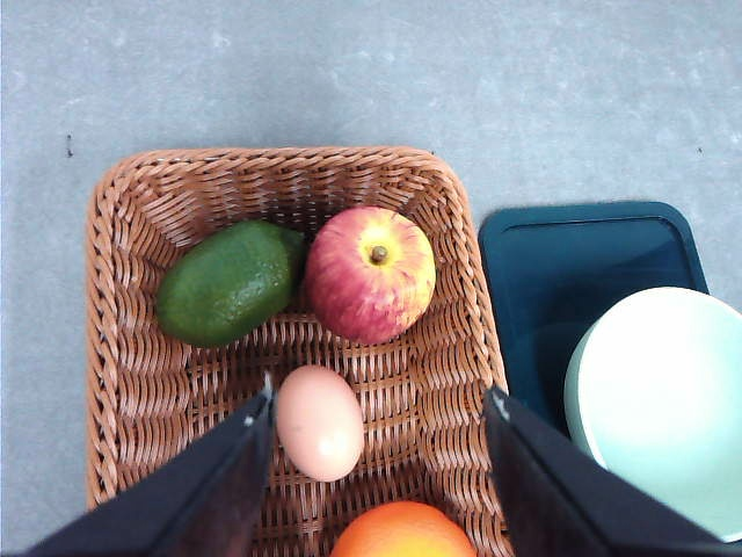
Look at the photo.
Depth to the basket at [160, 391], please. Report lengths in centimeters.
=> approximately 27.0cm
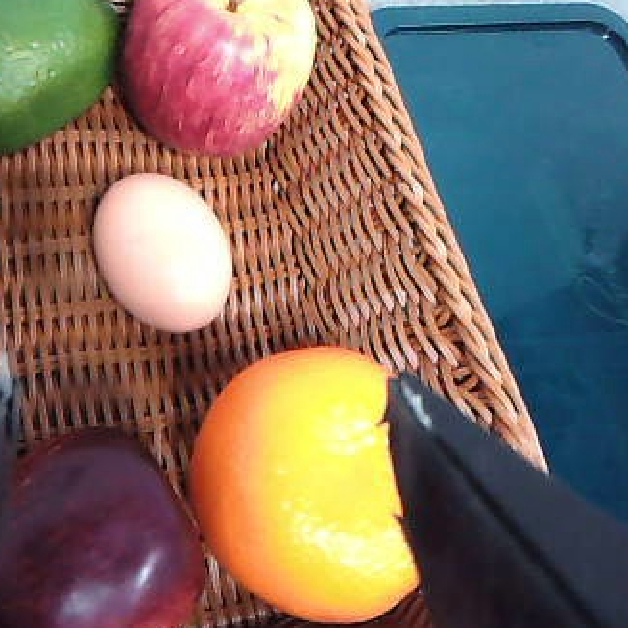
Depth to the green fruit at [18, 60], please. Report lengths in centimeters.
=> approximately 29.0cm
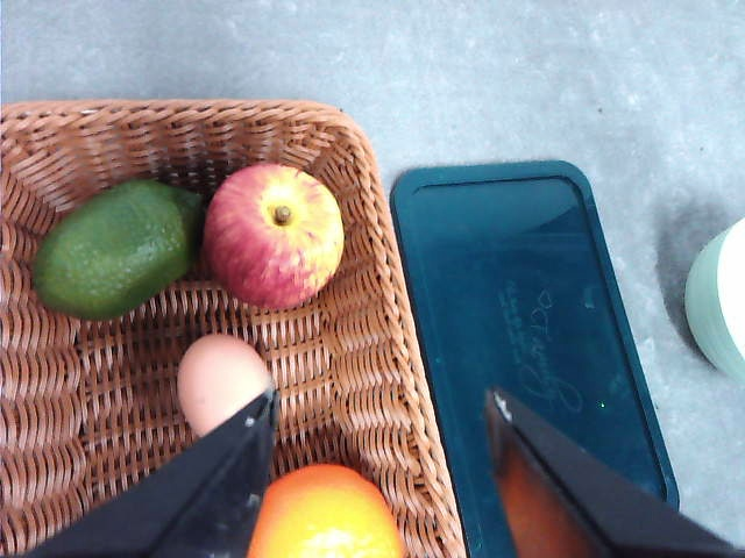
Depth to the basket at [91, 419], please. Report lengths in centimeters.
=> approximately 26.7cm
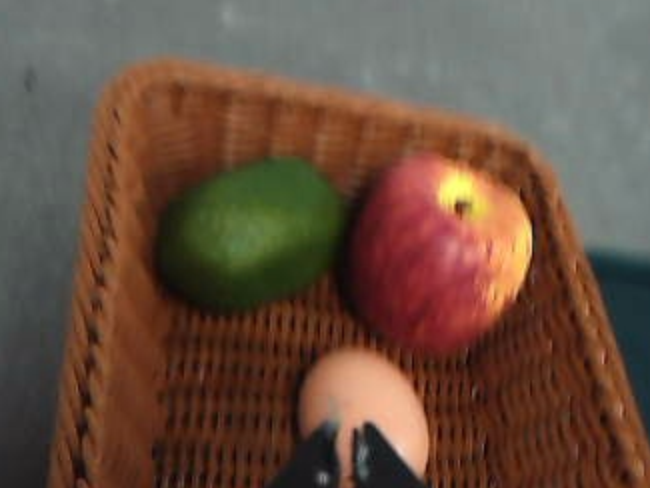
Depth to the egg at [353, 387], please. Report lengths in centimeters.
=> approximately 31.3cm
